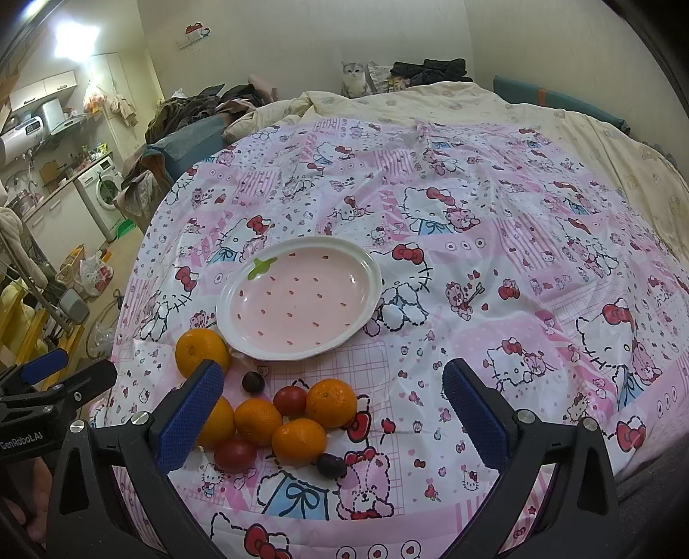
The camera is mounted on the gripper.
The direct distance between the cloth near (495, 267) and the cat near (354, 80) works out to 132 centimeters.
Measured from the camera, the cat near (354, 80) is 108 centimeters away.
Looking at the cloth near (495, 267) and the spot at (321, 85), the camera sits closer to the cloth near (495, 267).
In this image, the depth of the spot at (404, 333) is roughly 26 centimeters.
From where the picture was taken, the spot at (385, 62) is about 116 centimeters away.
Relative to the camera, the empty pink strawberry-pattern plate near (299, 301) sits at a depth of 33 centimeters.
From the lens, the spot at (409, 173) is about 48 centimeters away.
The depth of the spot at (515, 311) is 25 centimeters.
